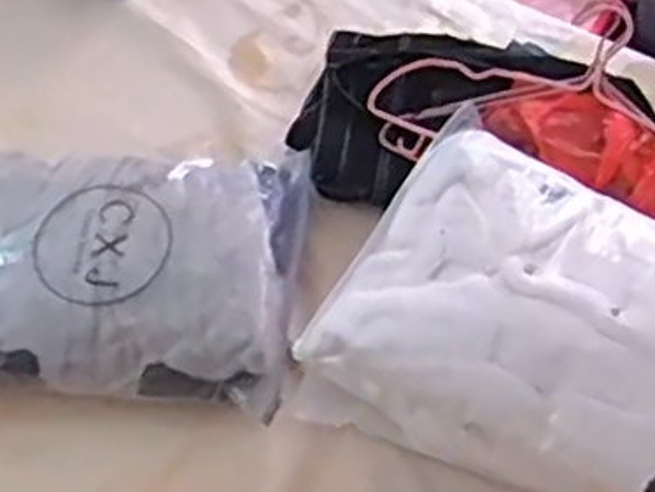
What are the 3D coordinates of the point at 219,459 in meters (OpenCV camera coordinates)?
(-0.104, 0.210, 1.051)

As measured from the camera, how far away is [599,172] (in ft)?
3.49

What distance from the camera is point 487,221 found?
3.211 ft

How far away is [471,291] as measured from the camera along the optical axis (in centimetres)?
92.8

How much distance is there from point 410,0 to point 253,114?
268 millimetres

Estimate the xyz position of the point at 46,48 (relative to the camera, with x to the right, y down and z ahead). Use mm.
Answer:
(-352, -250, 1326)

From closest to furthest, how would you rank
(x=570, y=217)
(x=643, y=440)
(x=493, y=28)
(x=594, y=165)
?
(x=643, y=440) < (x=570, y=217) < (x=594, y=165) < (x=493, y=28)

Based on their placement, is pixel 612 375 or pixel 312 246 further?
pixel 312 246

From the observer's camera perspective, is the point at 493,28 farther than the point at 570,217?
Yes

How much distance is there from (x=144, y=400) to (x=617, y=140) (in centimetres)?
54.7

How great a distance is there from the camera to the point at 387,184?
1130 mm

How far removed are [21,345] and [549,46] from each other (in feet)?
2.30

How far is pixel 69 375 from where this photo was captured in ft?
3.36

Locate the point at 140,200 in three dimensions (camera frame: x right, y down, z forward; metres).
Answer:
(-0.185, -0.047, 1.058)

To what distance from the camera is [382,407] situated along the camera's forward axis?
103.0cm

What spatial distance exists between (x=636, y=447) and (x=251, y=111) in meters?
0.60

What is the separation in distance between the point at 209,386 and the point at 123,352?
0.287ft

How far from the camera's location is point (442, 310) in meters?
0.93

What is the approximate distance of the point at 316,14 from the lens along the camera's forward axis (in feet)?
4.36

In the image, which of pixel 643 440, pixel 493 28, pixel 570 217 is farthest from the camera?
pixel 493 28

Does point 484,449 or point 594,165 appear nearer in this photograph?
point 484,449

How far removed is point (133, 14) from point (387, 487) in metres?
0.69

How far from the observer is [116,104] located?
1285mm
